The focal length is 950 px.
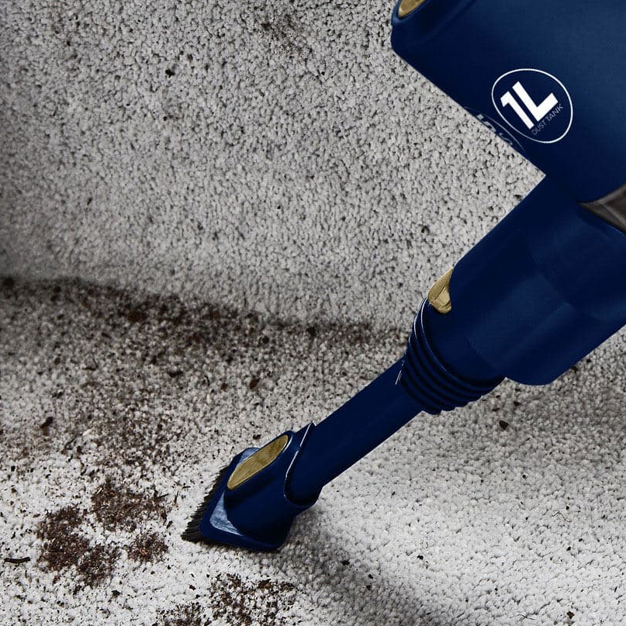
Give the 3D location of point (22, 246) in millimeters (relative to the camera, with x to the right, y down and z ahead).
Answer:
(-249, -58, 838)

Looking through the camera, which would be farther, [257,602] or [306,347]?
[306,347]

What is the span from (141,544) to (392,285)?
0.28 metres

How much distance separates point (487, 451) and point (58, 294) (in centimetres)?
39

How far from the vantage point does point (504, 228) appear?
451mm

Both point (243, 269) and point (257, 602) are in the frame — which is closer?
point (257, 602)

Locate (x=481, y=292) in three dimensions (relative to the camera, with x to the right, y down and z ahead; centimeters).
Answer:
(8, -1, 46)

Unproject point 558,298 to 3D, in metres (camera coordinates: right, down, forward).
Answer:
(0.11, -0.01, 0.44)

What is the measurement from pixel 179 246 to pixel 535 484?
0.34 meters

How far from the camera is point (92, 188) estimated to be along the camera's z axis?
0.79m

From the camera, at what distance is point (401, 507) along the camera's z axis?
2.22ft

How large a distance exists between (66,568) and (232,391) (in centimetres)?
18

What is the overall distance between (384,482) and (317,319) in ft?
0.55

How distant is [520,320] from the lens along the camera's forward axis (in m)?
0.45

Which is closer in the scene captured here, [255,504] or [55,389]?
[255,504]

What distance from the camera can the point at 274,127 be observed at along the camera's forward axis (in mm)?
724

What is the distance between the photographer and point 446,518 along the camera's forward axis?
0.67 metres

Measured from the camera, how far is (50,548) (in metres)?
0.66

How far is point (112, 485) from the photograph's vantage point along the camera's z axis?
0.70 m

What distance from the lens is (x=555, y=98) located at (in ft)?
1.12

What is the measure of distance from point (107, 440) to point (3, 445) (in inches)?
2.9
